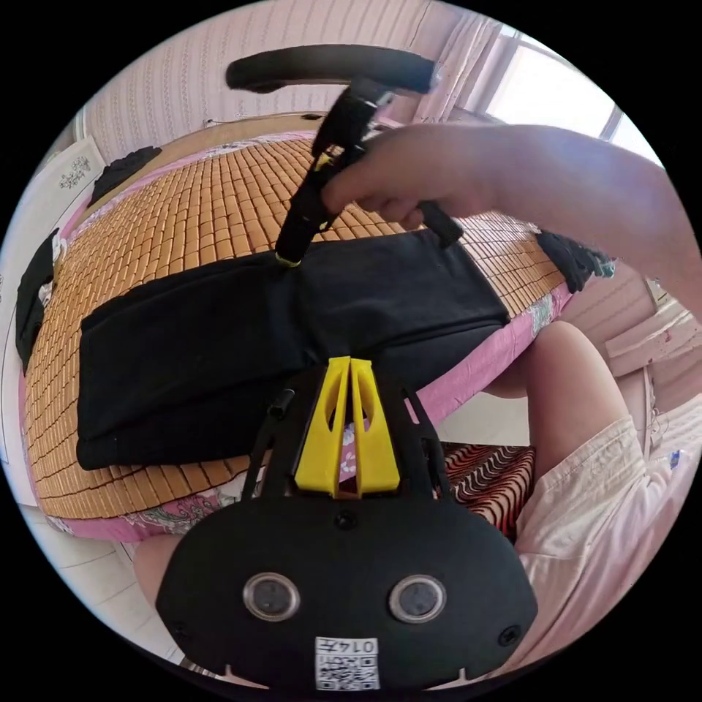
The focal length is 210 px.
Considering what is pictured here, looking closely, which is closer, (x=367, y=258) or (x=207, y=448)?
(x=207, y=448)

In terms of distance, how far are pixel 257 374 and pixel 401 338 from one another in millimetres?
150

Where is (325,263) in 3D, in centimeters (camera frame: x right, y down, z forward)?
(-3.2, -11.6, 23.6)

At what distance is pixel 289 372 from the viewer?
18.2 cm

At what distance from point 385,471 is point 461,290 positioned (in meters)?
0.29

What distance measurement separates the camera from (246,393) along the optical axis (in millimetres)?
169

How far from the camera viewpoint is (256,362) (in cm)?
17.8

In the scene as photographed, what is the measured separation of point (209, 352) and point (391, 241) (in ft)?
0.93

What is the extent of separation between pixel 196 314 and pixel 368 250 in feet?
0.75

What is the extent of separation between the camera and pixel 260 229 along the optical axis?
25.7 centimetres

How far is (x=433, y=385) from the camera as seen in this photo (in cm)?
21.9

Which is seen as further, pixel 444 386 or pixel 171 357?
pixel 444 386

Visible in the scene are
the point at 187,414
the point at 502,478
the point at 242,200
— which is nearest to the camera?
the point at 187,414

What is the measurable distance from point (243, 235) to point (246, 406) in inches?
9.69

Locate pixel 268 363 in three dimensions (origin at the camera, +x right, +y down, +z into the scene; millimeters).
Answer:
(-77, 5, 180)

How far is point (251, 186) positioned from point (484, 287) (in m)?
0.49

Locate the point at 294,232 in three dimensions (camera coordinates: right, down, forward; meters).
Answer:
(-0.053, -0.116, 0.165)

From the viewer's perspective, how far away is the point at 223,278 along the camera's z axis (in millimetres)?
200

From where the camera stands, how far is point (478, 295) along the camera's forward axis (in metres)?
0.27

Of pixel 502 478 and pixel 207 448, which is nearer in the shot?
pixel 207 448

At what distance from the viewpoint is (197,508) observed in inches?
5.18

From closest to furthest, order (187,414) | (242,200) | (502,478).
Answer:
(187,414), (502,478), (242,200)

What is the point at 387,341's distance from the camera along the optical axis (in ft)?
0.70
